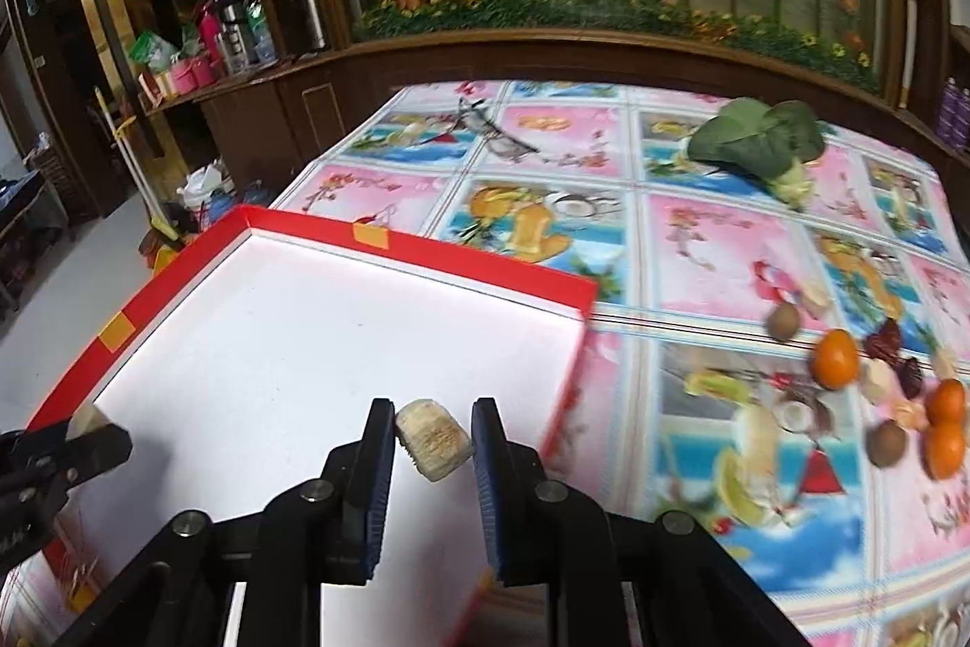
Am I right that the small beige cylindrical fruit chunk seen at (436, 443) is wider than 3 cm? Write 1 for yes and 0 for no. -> 0
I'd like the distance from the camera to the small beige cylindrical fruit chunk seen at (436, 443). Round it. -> Approximately 11 cm.
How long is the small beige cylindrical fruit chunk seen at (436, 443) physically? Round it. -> Approximately 2 cm.
